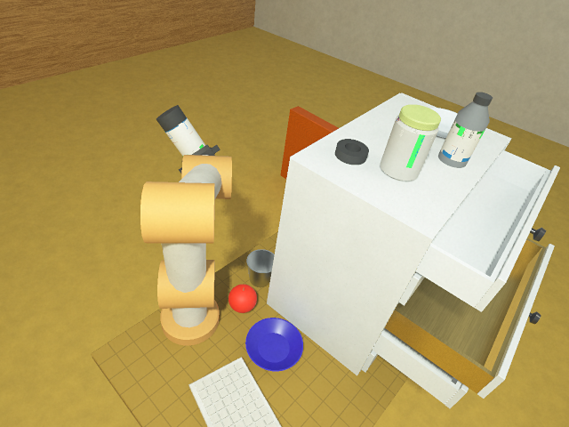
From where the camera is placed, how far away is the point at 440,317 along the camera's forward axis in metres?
0.825

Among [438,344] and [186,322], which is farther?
[186,322]

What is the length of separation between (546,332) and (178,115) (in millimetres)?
2025

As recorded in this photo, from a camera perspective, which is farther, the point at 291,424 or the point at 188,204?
the point at 291,424

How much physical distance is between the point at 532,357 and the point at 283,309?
1499 millimetres

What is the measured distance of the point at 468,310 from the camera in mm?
849

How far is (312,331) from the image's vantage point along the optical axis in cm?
94.5

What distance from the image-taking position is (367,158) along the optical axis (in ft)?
2.462

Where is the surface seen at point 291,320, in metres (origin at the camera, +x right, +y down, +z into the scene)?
(0.017, 0.278, 0.987)

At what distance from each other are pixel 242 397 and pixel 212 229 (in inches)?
16.42

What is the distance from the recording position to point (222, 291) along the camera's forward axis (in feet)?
3.409

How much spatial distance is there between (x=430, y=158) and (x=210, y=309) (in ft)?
2.046

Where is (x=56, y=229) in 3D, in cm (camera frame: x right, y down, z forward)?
(-120.5, 8.7, 201.3)

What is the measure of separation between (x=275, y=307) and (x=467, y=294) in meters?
0.517

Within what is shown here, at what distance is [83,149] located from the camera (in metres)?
2.563

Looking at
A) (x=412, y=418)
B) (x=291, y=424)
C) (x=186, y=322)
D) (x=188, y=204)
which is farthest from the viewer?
(x=412, y=418)

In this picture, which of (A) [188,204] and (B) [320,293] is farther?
(B) [320,293]

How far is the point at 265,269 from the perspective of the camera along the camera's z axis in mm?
1096

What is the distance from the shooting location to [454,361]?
708 mm

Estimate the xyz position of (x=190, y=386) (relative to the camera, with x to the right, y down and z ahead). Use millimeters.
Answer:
(-204, 377, 830)

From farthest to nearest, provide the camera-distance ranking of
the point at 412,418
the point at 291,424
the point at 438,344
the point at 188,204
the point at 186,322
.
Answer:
1. the point at 412,418
2. the point at 186,322
3. the point at 291,424
4. the point at 438,344
5. the point at 188,204

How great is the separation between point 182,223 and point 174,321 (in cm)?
39.0

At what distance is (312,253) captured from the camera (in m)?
0.803
